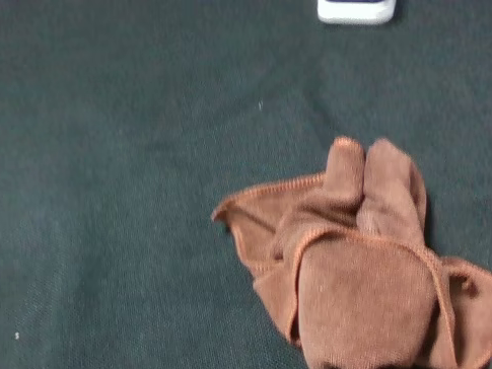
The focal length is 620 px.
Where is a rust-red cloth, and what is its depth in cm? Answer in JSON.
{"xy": [366, 269], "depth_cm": 34.1}
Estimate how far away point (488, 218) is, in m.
0.395
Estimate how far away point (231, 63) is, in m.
0.504
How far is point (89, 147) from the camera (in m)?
0.483
